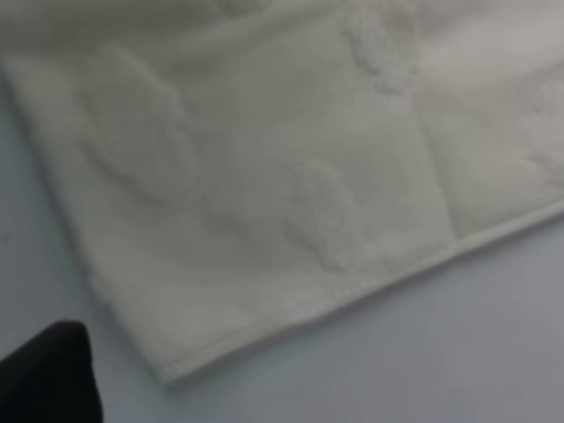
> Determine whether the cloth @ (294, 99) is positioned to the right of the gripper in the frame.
no
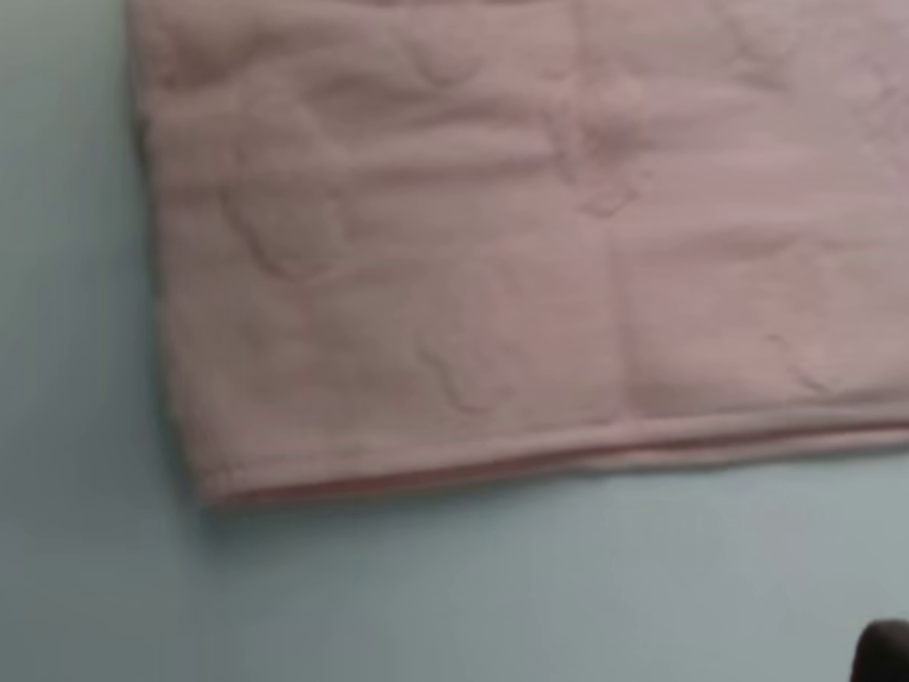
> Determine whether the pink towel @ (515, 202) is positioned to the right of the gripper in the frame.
yes
